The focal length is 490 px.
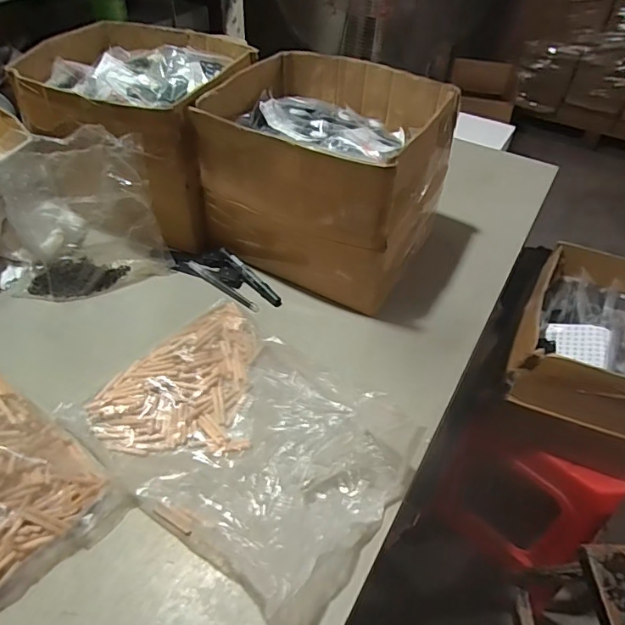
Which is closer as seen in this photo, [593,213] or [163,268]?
[163,268]

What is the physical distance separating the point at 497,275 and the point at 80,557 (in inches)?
26.85

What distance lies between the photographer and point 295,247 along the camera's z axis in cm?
71.8

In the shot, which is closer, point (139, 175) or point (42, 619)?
point (42, 619)

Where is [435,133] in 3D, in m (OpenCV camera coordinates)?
(0.163, -0.239, 0.665)

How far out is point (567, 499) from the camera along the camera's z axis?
3.138ft

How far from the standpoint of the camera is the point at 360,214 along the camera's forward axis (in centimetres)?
61.1

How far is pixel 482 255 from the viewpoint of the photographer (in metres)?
0.828

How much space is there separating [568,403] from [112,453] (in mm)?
732

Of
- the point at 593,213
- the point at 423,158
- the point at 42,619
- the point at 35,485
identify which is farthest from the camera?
the point at 593,213

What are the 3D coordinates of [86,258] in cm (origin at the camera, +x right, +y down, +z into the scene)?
(-34.0, -8.2, 72.9)

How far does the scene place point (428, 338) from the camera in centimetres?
71.1

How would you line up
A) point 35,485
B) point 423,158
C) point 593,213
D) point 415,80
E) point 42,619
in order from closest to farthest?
point 42,619 < point 35,485 < point 423,158 < point 415,80 < point 593,213

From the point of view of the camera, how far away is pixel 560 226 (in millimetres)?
2297

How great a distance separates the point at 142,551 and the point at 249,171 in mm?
463

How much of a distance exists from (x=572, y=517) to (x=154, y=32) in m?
1.142

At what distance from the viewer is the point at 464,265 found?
81.3cm

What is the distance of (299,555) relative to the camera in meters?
0.451

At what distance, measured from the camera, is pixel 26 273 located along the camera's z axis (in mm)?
717

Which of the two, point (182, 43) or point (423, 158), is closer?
point (423, 158)

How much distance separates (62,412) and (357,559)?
358 millimetres

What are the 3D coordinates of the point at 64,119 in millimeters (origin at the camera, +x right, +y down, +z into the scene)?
(-334, -260, 649)

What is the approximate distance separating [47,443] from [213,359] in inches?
8.32
